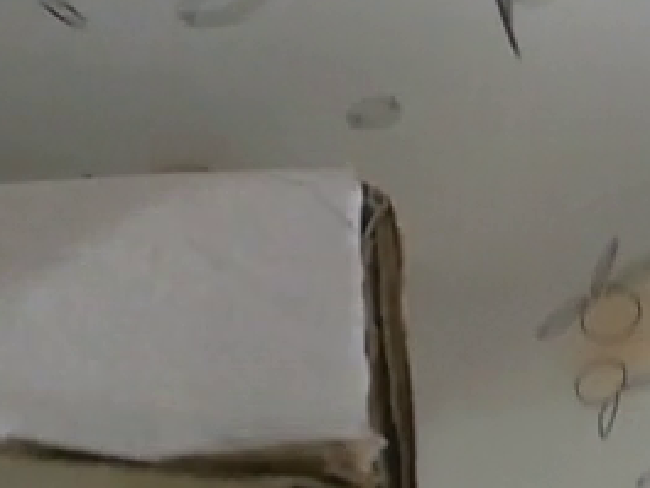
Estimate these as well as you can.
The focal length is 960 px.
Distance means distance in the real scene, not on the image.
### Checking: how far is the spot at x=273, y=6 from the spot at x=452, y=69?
2cm

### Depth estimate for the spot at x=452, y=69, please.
9cm

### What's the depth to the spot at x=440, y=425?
11cm

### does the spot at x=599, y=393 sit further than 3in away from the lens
yes

